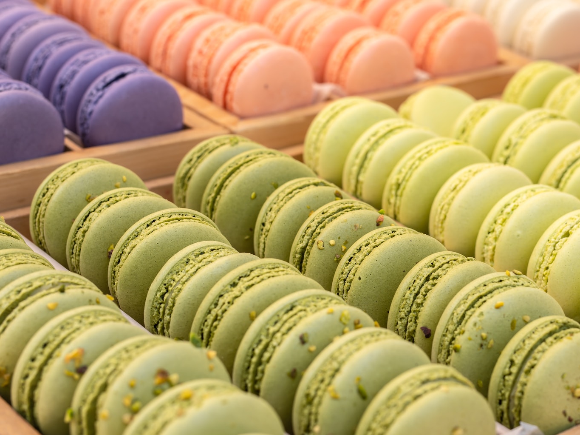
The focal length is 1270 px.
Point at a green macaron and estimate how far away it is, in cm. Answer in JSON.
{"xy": [292, 345], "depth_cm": 37.7}
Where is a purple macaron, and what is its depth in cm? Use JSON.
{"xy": [0, 127], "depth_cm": 51.6}
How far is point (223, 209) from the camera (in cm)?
48.1
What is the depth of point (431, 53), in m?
0.645
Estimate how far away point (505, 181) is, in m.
0.483
